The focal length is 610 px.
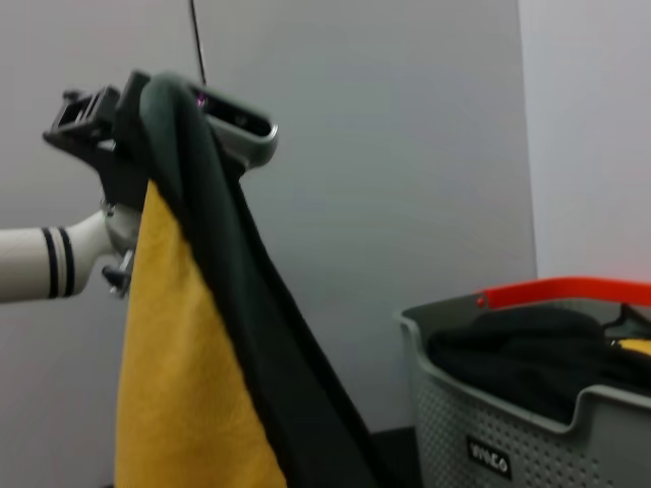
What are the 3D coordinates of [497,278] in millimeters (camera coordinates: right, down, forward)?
(212, 41, 793)

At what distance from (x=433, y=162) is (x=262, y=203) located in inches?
8.60

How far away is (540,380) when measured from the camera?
41.5cm

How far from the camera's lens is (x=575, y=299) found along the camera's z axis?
68.7 cm

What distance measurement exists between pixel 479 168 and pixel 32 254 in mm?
525

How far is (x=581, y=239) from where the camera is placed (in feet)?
2.37

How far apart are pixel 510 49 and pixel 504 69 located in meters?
0.03

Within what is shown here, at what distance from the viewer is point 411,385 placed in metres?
0.59

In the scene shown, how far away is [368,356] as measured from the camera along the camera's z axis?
775mm

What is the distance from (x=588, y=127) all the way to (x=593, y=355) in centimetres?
35.7

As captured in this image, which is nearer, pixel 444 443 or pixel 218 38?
pixel 444 443

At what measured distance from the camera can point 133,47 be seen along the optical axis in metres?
0.71

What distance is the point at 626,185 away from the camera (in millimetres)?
659

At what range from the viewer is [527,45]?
2.543 ft

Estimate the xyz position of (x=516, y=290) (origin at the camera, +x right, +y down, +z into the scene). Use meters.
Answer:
(0.207, 0.050, 0.697)

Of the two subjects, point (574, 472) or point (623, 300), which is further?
point (623, 300)

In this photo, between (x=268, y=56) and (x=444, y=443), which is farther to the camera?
(x=268, y=56)
